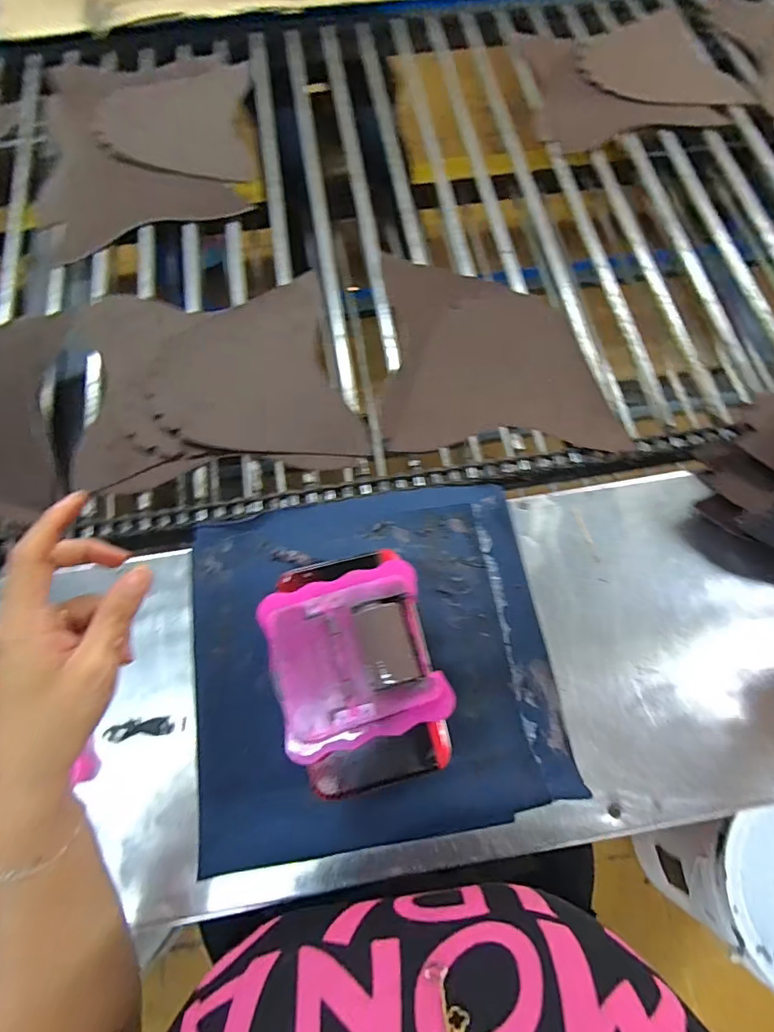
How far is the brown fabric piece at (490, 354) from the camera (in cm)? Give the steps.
Endpoints: (381, 434), (628, 435)
Physical span ≈ 28.8 cm
Apparent span = √((628 - 381)² + (435 - 434)²) = 247 px
Focal length ≈ 500 px
Distance from the camera = focal length × physical span / apparent span = 500 × 28.8 / 247 = 58.3 cm
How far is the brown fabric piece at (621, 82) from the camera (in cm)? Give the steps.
Endpoints: (537, 133), (751, 90)
Physical span ≈ 32.6 cm
Apparent span = √((751 - 537)² + (133 - 90)²) = 218 px
Distance from the camera = focal length × physical span / apparent span = 500 × 32.6 / 218 = 74.8 cm
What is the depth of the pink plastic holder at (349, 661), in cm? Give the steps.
Endpoints: (297, 571), (355, 749)
Physical span ≈ 12.2 cm
Apparent span = √((355 - 297)² + (749 - 571)²) = 187 px
Distance from the camera = focal length × physical span / apparent span = 500 × 12.2 / 187 = 32.6 cm
